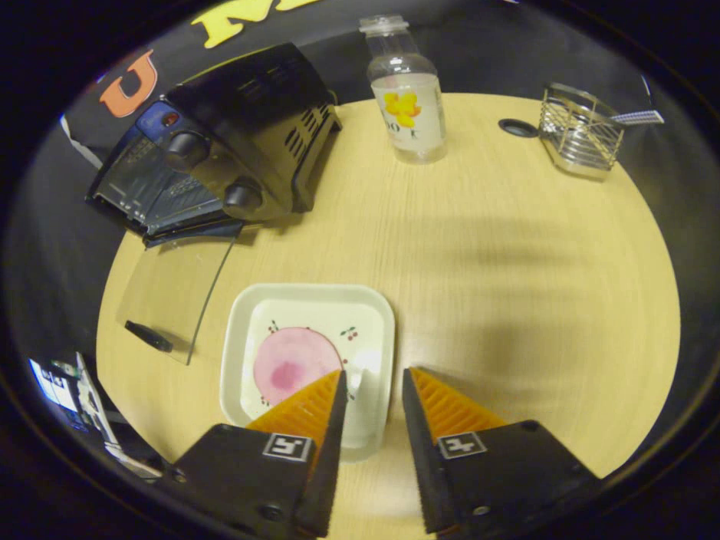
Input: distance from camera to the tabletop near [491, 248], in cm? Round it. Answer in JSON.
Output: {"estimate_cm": 17}
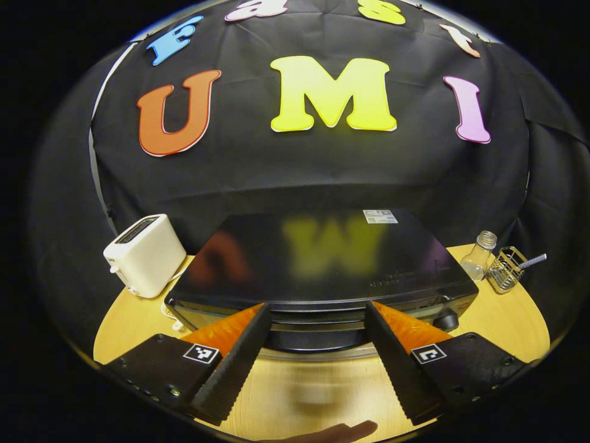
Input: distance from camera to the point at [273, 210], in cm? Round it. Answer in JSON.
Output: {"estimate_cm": 56}
